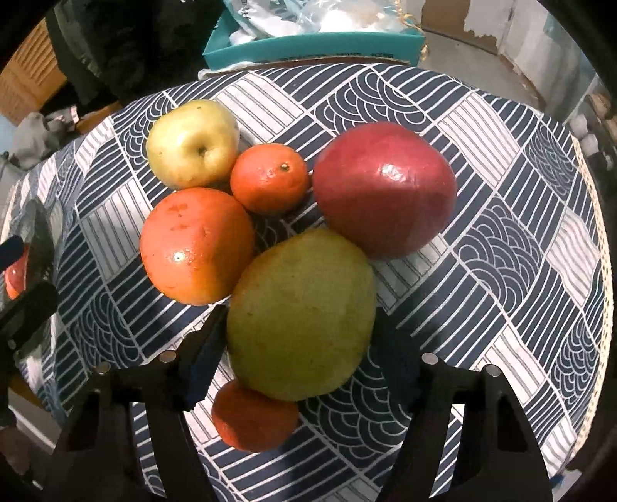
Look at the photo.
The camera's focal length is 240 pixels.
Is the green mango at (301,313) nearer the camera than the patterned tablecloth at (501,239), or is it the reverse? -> green mango
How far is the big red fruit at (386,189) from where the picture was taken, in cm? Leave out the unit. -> 8.8
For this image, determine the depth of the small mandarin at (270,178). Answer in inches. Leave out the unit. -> 4.8
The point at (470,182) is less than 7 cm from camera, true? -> no
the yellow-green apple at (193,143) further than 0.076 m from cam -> yes
